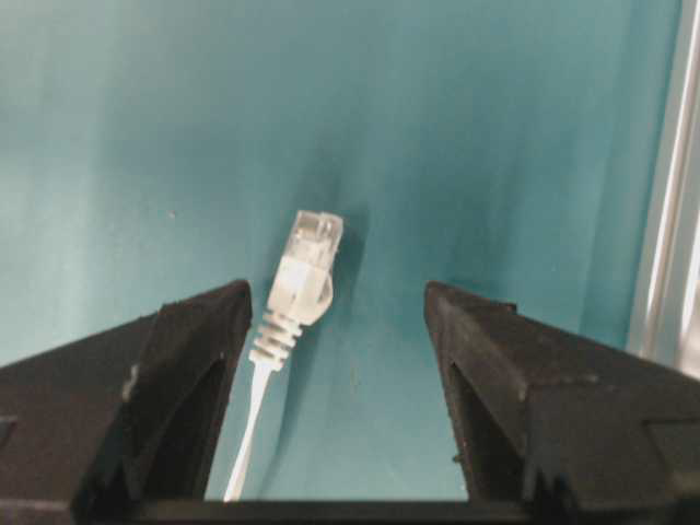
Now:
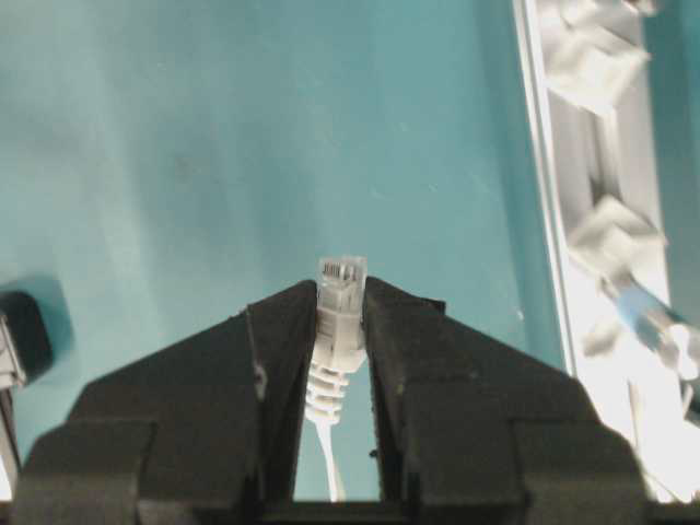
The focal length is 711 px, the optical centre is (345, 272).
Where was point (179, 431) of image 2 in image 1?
on the gripper
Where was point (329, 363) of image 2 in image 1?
moved
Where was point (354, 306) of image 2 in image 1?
moved
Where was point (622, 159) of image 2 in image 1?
out of view
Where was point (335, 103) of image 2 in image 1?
[385, 343]
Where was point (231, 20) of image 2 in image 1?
[291, 196]
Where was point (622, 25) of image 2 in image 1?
out of view
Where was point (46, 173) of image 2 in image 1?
out of view
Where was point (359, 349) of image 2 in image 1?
moved
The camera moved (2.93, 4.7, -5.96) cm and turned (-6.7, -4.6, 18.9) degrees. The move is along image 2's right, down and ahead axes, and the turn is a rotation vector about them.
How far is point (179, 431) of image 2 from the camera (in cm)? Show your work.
Same point in image 1: it moves with the camera, so can't triangulate
Estimated depth ≈ 7.6 cm
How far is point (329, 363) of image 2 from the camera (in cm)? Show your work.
Same point in image 1: it moved, so can't triangulate
Estimated depth ≈ 16.0 cm
